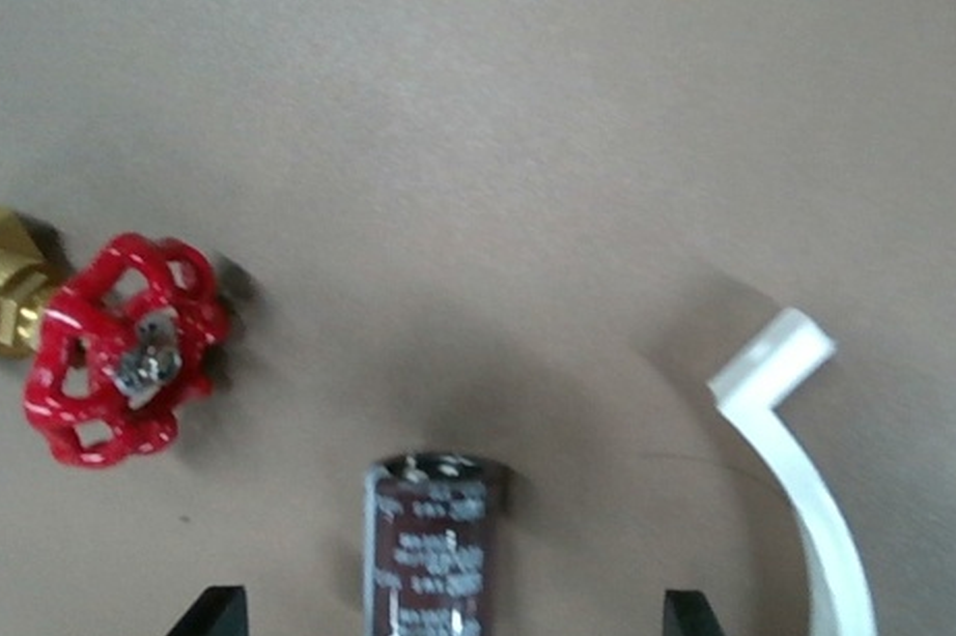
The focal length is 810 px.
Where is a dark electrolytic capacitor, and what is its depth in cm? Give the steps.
Position in the image: (434, 572)
Edge pixels: (363, 570), (490, 576)
Span in pixels = √((490 − 363)² + (576 − 570)²) = 127 px
Physical span ≈ 2.7 cm
Distance = focal length × physical span ÷ span in pixels = 810 × 2.7 ÷ 127 = 17.2 cm
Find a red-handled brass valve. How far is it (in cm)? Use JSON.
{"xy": [117, 351], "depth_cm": 15.3}
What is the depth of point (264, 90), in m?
0.188
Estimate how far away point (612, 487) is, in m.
0.190
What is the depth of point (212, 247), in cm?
19.3
